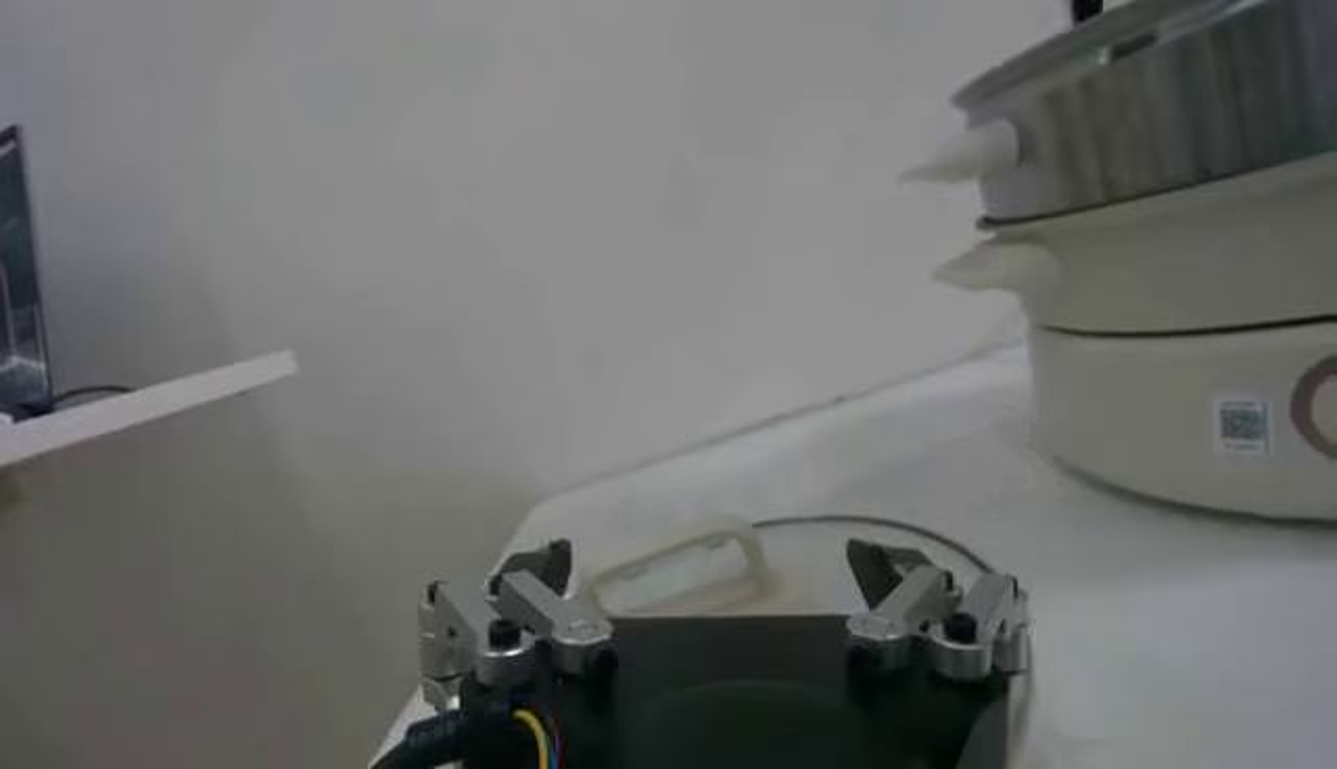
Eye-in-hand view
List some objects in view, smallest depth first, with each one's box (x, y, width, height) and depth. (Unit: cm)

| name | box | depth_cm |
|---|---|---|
| white electric cooking pot | [911, 0, 426, 518] | 26.6 |
| white plastic handle | [936, 240, 125, 65] | 32.5 |
| white plastic handle | [581, 516, 190, 98] | 39.0 |
| black monitor | [0, 125, 52, 293] | 58.2 |

